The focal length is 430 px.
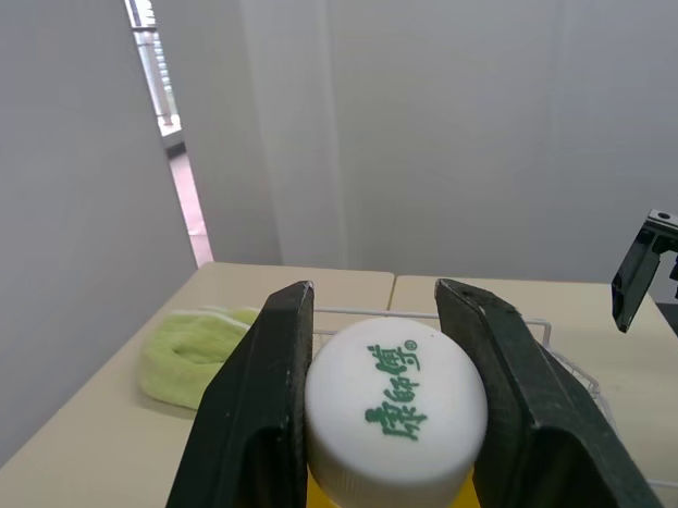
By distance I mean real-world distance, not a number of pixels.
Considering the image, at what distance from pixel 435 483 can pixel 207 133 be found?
2.744 feet

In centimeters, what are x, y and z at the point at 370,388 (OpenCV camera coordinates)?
(0.5, 2.2, 7.0)

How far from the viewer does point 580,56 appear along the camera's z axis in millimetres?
837

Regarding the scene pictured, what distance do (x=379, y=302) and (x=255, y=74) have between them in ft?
1.458

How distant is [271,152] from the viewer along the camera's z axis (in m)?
0.804

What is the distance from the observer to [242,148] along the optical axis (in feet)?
2.640

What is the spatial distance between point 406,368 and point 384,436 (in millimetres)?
13

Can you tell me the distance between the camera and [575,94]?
2.861 feet

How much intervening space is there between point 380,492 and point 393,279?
649 mm

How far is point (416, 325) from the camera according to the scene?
0.082 m

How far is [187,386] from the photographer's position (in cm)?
49.1

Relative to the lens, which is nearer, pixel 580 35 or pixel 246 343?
pixel 246 343

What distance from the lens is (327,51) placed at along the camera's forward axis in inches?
36.64

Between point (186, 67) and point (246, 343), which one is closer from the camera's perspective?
point (246, 343)

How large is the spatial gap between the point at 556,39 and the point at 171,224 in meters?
0.843

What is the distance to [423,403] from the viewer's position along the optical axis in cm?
6.7

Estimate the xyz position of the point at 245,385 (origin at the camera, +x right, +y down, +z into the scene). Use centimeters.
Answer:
(-1.4, 1.9, 6.2)

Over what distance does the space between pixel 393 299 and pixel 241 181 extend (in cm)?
39.3

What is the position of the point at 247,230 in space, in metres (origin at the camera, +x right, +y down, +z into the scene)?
(-0.190, -0.050, 0.889)

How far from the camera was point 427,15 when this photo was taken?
838 mm

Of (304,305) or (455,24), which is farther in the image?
(455,24)
